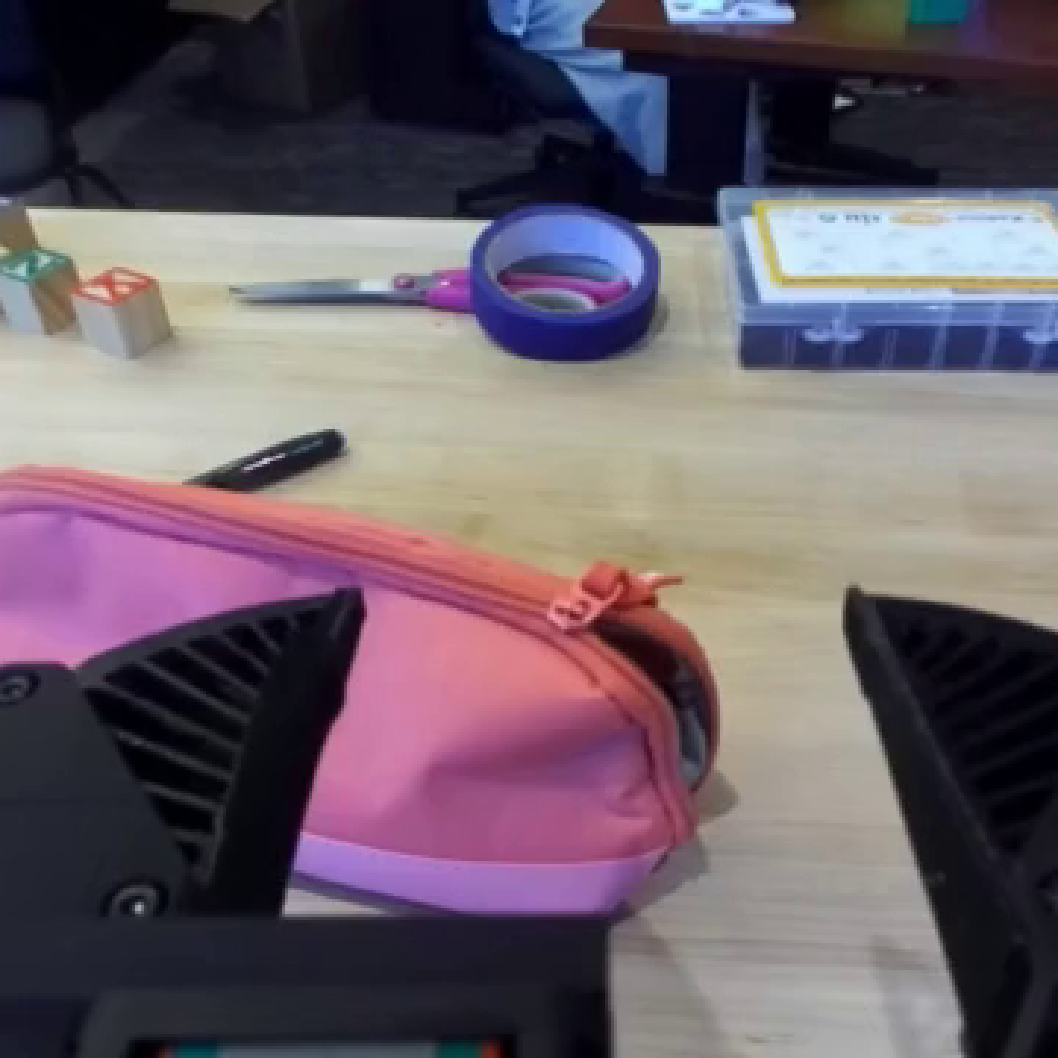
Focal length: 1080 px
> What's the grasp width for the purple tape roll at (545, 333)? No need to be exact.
I'd put it at 9 cm.
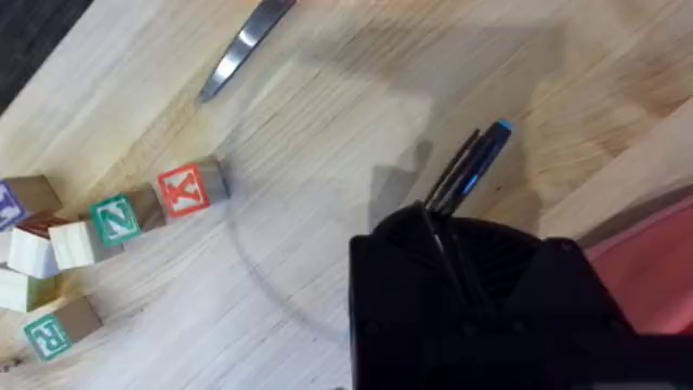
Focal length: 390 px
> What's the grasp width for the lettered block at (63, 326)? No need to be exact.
I'd put it at 3 cm.
